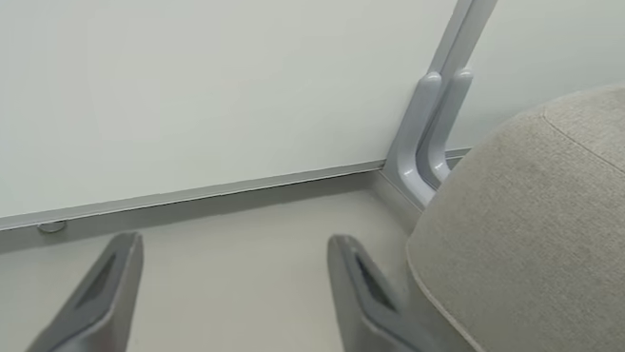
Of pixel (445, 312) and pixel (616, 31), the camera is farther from pixel (616, 31).
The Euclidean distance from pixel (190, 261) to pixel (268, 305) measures 12.4 cm.
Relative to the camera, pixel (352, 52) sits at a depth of 63.7 cm.
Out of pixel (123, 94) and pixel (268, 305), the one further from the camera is pixel (268, 305).
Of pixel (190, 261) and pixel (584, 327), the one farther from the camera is pixel (190, 261).
